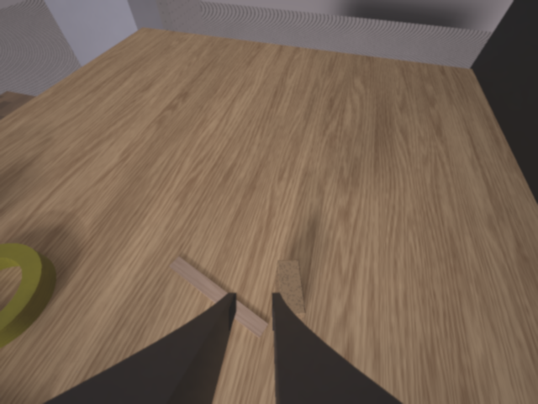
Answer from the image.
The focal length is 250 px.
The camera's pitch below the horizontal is 53°.
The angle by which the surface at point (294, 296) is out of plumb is 90°.
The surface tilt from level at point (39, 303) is 90°.
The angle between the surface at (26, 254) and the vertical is 90°.
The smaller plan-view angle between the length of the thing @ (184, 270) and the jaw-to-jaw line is 35°.
